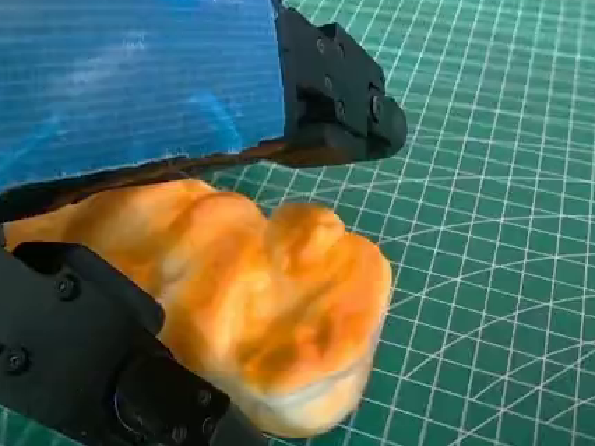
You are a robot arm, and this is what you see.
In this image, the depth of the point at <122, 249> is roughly 138 mm.
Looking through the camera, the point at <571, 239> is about 188 mm away.
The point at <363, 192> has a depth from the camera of 205 mm.
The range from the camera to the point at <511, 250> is 186 mm.
